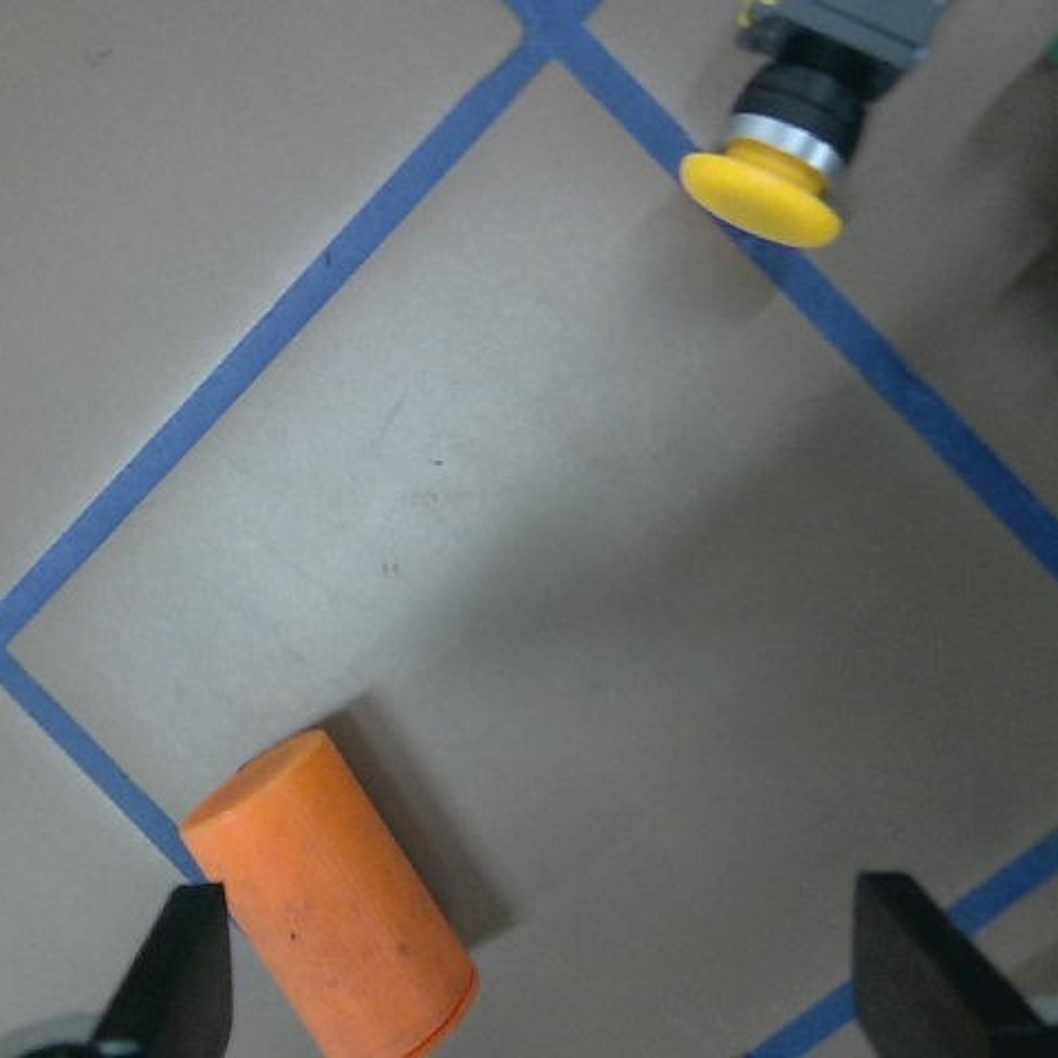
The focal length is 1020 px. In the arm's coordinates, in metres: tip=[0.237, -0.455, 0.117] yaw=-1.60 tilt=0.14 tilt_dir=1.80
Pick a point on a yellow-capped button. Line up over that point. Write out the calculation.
Yellow-capped button: at (752, 186)
Where the gripper would land: (561, 677)
Gap right in the image ≈ 0.043 m
Gap up in the image ≈ 0.120 m
Image right, in the arm's axes = (cos(yaw), sin(yaw)) = (cos(-1.60), sin(-1.60)) = (-0.029, -1.000)
Image up, in the arm's axes = (-sin(yaw), cos(yaw)) = (1.000, -0.029)
Move = gap right × image right + gap up × image up = 0.043 × (-0.029, -1.000) + 0.120 × (1.000, -0.029) = (0.119, -0.046) m
Goal = tip + move = (0.237, -0.455) + (0.119, -0.046) = (0.356, -0.501) m
Length of the move = √(0.119² + (-0.046)²) = 0.128 m
Lined up before the move (within 0.02 m)? 0.128 ≥ 0.02, so no
